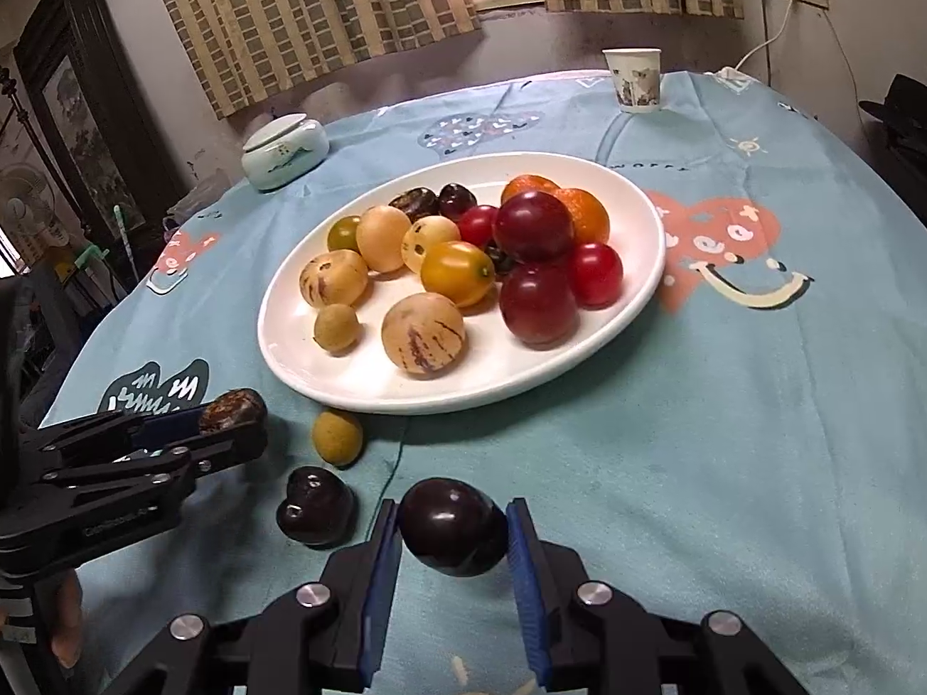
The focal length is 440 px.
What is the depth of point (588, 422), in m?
0.186
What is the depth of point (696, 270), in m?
0.223
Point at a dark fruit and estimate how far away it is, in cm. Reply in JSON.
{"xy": [316, 518], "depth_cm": 17.1}
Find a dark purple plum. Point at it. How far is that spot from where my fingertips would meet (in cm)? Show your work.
Where the fingertips would meet: at (459, 522), depth ≈ 12.9 cm
Dark purple plum: at (453, 526), depth ≈ 11.0 cm
Forward = object depth - fingertip depth = 11.0 - 12.9 = -1.9 cm
Right of the fingertips ≈ -0.2 cm
Down from the fingertips ≈ -0.4 cm
Straight-line distance = √(forward² + right² + down²) = √((-1.9)² + (-0.2)² + (-0.4)²) = 2.0 cm
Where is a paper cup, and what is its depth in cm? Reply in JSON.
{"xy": [633, 79], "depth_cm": 37.4}
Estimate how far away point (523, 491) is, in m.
0.176
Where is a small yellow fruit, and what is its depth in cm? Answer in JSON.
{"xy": [335, 437], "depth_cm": 19.9}
